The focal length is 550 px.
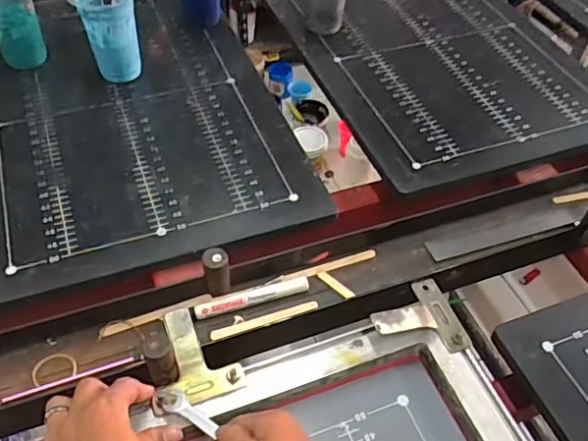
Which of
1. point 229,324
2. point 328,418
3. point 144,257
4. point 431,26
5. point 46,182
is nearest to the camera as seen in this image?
point 328,418

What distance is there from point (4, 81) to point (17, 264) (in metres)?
0.349

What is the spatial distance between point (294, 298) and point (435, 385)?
163 millimetres

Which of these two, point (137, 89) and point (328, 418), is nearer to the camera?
point (328, 418)

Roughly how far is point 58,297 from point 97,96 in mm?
336

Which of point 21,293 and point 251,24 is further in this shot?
point 251,24

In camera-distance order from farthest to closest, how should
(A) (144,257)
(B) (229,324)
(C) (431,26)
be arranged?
1. (C) (431,26)
2. (A) (144,257)
3. (B) (229,324)

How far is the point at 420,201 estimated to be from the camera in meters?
0.684

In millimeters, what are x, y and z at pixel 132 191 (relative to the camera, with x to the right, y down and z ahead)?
(-195, -34, 673)

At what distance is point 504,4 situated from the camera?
103.2 cm

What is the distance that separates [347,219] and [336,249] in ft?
0.240

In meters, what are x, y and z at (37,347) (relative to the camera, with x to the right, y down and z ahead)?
(-0.246, 0.122, 0.523)

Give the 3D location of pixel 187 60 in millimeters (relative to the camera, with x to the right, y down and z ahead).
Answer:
(-162, -240, 868)

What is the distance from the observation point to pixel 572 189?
2.299ft

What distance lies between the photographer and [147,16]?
37.38 inches

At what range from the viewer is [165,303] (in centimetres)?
55.2

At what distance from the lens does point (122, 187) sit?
0.679 metres

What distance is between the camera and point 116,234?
0.624 metres

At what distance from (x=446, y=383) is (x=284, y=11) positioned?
71.6 centimetres

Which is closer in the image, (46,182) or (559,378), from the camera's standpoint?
(559,378)

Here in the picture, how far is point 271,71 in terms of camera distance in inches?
92.70

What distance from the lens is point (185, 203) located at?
0.659 m

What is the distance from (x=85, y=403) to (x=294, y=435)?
15.8 centimetres
